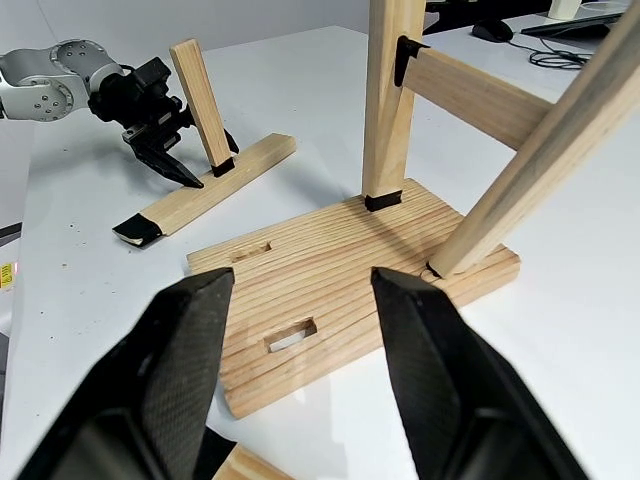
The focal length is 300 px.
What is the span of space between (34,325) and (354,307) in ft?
0.836

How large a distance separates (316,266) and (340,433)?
112 millimetres

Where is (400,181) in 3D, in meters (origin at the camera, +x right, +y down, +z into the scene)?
(0.079, -0.067, 0.270)

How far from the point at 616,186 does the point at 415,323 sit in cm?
38.5

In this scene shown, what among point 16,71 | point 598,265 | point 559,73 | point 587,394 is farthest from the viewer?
point 559,73

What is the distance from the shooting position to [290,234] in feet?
0.858

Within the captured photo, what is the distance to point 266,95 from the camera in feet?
1.754

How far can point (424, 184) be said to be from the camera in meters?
0.337

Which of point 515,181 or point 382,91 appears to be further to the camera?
point 382,91

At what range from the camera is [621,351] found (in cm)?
19.7

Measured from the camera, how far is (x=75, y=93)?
12.82 inches

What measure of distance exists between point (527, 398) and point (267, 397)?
155 millimetres

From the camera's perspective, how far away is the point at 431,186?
333 mm

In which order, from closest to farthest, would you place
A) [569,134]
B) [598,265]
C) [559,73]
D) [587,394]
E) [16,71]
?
[569,134] → [587,394] → [598,265] → [16,71] → [559,73]

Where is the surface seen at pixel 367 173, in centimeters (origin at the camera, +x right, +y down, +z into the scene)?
(4.8, -7.3, 26.5)

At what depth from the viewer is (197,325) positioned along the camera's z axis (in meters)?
0.073

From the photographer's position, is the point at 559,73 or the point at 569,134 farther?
the point at 559,73

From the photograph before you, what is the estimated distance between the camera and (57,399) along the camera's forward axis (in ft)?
0.664

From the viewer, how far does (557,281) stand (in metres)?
0.238

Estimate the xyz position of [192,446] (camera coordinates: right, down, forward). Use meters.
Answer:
(-0.028, 0.045, 0.072)

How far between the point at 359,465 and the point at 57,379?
0.692ft

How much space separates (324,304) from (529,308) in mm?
152

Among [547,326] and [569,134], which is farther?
[547,326]
